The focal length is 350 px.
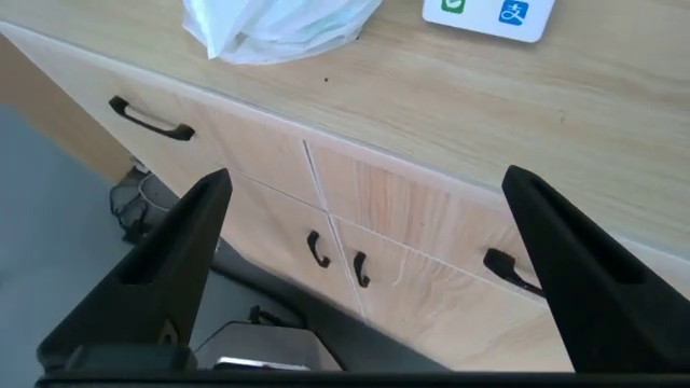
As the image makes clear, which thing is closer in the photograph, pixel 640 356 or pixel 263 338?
pixel 640 356

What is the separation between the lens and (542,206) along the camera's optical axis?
3.88 inches

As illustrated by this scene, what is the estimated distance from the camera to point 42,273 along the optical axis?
3.632 ft

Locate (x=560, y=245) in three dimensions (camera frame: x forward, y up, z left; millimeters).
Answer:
(89, -13, -55)

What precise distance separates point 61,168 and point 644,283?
1551 millimetres

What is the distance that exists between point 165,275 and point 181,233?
0.015 m

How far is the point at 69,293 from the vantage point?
3.500ft

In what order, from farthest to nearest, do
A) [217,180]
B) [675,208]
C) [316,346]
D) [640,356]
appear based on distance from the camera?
[316,346] → [675,208] → [217,180] → [640,356]

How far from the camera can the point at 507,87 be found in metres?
0.251

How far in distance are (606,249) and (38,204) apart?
1.621 meters

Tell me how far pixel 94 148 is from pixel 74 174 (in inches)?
4.77

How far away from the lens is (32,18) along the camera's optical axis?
0.345 metres

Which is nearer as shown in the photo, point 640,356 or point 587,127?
point 640,356

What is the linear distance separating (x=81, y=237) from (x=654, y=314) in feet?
4.770

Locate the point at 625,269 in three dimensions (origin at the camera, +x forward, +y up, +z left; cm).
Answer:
(7.8, -1.7, -6.3)

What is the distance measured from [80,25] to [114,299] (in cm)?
38.3

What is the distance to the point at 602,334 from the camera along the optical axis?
0.073 m

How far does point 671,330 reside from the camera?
64 mm

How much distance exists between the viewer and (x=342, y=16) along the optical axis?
263 millimetres

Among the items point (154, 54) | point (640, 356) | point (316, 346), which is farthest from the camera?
point (316, 346)

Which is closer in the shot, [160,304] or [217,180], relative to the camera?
[160,304]

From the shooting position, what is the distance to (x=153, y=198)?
1.189m

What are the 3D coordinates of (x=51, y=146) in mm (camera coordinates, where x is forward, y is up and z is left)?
(1155, 155, 967)
